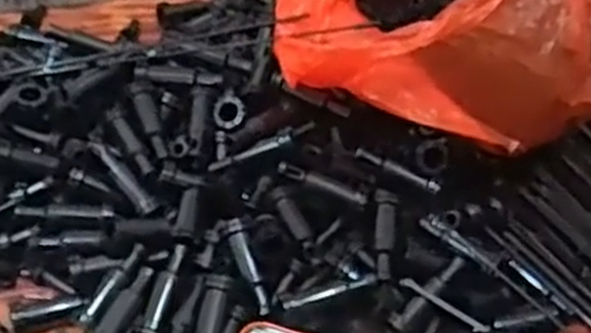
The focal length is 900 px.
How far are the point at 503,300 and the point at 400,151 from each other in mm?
139

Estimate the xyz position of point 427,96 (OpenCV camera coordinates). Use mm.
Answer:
(99, -52, 667)

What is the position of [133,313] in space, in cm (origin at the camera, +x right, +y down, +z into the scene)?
(-10.5, 9.5, 58.3)

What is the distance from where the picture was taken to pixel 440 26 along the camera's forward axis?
626mm

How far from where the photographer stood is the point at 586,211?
0.665m

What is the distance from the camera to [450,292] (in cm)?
59.1

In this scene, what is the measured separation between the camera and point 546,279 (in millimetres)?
635

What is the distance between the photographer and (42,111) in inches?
26.58

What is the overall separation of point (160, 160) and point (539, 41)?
288 mm

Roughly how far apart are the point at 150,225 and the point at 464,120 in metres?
0.244

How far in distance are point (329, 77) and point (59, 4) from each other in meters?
0.407

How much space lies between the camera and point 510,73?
0.649m

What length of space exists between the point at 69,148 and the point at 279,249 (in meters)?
0.192

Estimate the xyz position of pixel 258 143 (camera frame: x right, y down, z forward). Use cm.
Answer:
(-2.7, -1.7, 66.4)

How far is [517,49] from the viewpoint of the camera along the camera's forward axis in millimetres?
643

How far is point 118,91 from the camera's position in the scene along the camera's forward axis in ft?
2.296

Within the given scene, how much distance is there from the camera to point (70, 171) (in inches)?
26.06

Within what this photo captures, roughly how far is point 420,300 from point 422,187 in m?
0.096
